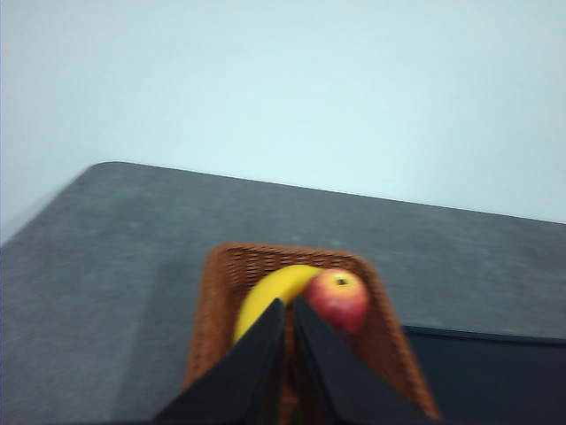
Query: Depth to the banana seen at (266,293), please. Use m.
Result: 0.418 metres
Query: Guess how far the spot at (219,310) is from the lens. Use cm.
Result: 39.7 centimetres
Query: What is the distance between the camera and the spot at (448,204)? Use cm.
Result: 84.1 centimetres
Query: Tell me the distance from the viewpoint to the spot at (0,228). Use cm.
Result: 79.6 centimetres
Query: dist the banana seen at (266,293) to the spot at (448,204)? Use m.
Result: 0.568 metres
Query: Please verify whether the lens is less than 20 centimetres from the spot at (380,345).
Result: no
